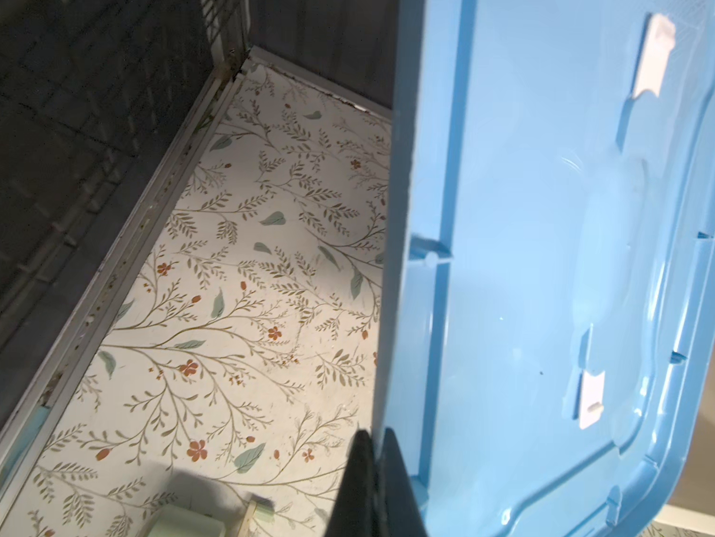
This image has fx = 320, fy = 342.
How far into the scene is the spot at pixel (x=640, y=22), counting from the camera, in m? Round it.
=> 0.11 m from the camera.
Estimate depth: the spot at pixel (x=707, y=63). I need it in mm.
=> It's about 134 mm away.
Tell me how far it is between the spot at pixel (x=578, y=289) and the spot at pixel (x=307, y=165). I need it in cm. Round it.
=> It comes to 38 cm.
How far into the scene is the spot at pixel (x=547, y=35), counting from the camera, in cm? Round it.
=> Estimated at 9 cm.
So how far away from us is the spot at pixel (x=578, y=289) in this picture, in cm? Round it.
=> That's 13 cm.
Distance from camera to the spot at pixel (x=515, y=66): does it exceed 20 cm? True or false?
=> False.
